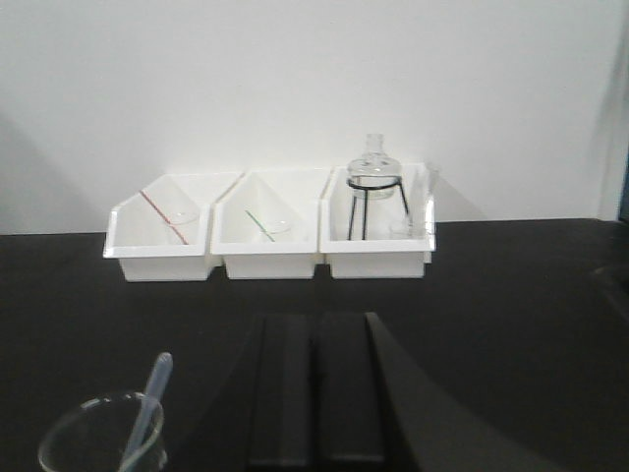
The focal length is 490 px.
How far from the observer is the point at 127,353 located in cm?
57.0

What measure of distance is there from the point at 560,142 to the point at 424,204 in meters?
0.28

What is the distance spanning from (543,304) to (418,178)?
27.1 cm

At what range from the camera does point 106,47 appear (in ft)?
2.67

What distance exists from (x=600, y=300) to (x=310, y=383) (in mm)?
596

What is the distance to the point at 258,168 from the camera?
0.86 meters

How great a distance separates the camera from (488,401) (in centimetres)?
44.4

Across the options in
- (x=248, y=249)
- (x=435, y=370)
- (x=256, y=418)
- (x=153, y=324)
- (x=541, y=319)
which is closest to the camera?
(x=256, y=418)

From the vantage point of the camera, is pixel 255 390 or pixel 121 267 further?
pixel 121 267

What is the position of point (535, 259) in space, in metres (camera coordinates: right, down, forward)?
(0.307, 0.052, 0.686)

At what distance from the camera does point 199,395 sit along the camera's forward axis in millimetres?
490

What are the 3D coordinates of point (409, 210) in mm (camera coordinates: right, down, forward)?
(139, -17, 725)

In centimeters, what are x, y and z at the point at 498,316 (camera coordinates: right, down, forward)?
(21.2, 10.9, 56.7)

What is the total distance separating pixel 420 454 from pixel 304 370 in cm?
3.3

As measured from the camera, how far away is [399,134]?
79.8 cm

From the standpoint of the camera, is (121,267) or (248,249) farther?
(121,267)

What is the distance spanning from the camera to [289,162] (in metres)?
0.84

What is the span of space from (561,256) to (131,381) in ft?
1.91

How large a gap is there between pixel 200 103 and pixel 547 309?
61.4cm

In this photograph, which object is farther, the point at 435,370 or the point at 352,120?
the point at 352,120

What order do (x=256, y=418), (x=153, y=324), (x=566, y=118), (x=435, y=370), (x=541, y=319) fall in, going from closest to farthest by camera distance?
(x=256, y=418) < (x=435, y=370) < (x=541, y=319) < (x=153, y=324) < (x=566, y=118)

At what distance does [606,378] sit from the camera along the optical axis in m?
0.46

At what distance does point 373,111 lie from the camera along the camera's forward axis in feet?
2.59
